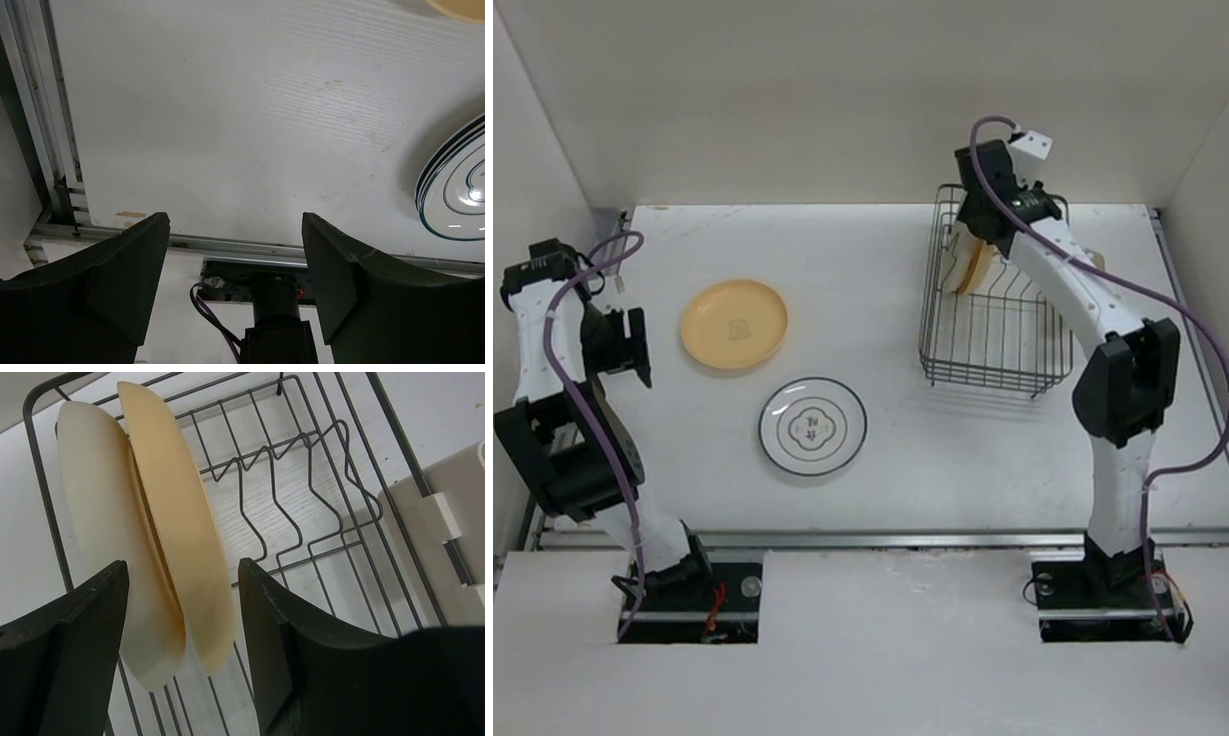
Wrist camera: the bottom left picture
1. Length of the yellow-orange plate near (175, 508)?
Approximately 14.7 cm
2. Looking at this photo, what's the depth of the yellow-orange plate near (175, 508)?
Approximately 15.8 cm
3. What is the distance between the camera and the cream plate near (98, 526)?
Approximately 15.8 cm
